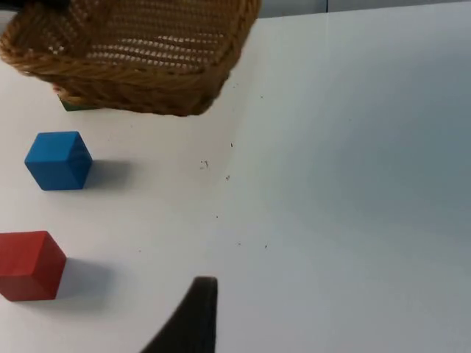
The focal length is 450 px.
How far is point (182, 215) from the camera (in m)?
0.50
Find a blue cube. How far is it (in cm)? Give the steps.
Position in the image: (57, 161)
Edge pixels: (25, 162), (91, 159)
Size in pixels = √((91 − 25)² + (162 − 159)²) = 66 px
Actual size ≈ 7.6 cm
Distance = focal length × actual size ÷ size in pixels = 450 × 7.6 ÷ 66 = 51.8 cm
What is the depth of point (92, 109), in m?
0.64
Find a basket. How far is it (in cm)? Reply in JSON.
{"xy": [160, 56], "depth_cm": 42.0}
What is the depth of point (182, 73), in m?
0.33
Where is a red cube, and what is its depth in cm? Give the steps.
Position in the image: (32, 257)
Edge pixels: (33, 232), (33, 299)
Size in pixels = 299 − 232 = 67 px
Actual size ≈ 6.6 cm
Distance = focal length × actual size ÷ size in pixels = 450 × 6.6 ÷ 67 = 44.3 cm
